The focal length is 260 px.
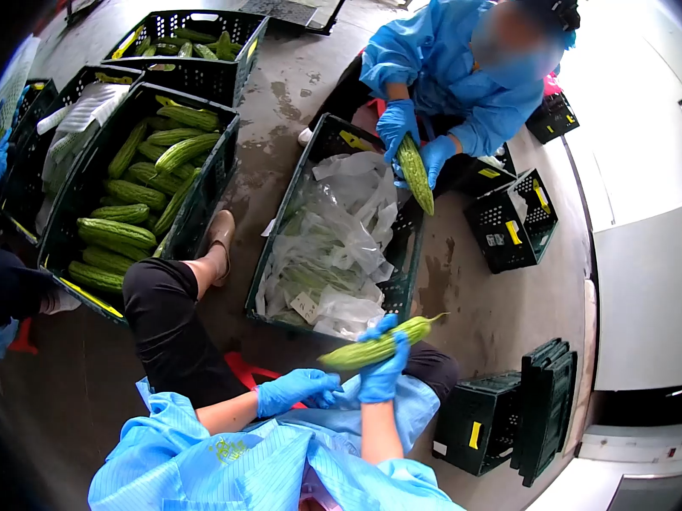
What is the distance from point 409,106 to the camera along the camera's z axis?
0.555 metres

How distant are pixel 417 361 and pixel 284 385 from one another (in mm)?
279

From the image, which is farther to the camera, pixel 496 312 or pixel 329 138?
pixel 496 312

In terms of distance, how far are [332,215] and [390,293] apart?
29.6cm

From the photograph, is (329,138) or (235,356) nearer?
(235,356)

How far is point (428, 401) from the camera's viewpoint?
0.452 metres

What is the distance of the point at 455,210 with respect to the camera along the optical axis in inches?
48.33

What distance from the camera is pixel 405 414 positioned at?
43.8 cm

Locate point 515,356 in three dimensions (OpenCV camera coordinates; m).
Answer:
(1.049, 0.615, 1.247)

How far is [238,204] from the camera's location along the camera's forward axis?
85.2 cm

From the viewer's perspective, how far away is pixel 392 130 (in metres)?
0.579

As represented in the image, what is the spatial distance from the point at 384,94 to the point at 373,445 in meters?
0.813

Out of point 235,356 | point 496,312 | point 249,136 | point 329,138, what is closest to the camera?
point 235,356

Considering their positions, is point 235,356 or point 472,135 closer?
point 472,135

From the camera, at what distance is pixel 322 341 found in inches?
35.29

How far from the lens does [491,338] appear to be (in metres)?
1.167

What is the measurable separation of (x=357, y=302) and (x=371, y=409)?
355mm

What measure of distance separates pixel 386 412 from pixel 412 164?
1.742ft

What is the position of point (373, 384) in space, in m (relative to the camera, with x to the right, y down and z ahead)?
(0.056, 0.235, 0.435)

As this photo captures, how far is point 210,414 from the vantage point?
12.50 inches

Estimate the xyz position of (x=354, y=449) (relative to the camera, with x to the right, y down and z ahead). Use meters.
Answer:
(0.018, 0.362, 0.394)

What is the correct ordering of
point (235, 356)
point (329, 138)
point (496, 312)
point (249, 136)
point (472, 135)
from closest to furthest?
point (472, 135) → point (235, 356) → point (329, 138) → point (249, 136) → point (496, 312)

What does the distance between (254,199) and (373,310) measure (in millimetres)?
549
